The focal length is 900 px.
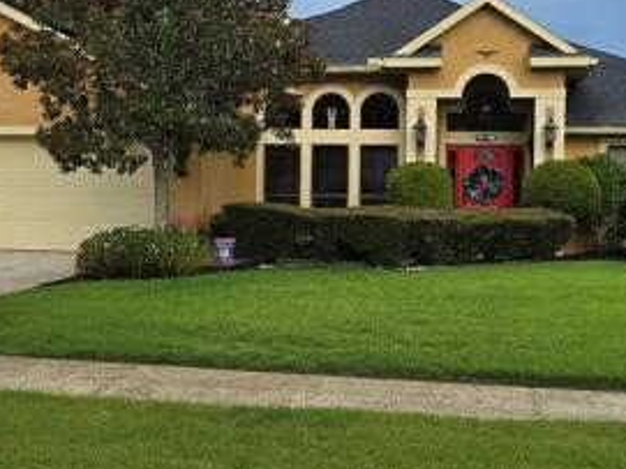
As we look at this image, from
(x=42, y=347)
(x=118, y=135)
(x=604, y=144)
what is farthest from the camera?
(x=604, y=144)

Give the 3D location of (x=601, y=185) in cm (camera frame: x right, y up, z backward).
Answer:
(580, 98, -1783)

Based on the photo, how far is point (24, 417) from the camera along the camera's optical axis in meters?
6.02

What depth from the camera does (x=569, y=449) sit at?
5.24 metres

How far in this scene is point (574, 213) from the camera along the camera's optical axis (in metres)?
17.3

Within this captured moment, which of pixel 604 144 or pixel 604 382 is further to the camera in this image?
pixel 604 144

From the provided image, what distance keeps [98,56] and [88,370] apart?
7024 mm

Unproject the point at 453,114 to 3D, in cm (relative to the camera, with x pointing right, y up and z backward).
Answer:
(316, 269, -1993)

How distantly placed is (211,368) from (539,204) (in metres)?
11.4

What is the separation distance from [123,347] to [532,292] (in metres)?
5.48

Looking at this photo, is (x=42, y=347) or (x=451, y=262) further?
(x=451, y=262)

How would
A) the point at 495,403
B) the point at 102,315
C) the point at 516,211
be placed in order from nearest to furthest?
the point at 495,403 < the point at 102,315 < the point at 516,211

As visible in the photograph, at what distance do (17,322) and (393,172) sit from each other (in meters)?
9.89

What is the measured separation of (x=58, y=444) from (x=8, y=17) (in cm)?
1497

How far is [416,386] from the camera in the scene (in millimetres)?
7047

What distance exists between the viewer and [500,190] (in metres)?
19.8

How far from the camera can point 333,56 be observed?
2002 centimetres

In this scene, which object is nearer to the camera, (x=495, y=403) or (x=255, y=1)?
(x=495, y=403)

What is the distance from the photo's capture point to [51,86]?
14061 millimetres

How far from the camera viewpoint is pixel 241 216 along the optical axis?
1651 cm

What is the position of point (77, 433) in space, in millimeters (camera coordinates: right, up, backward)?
(-1462, -1231, -5660)

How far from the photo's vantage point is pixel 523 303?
10.4 metres

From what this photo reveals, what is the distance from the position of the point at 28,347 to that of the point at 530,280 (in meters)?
7.06
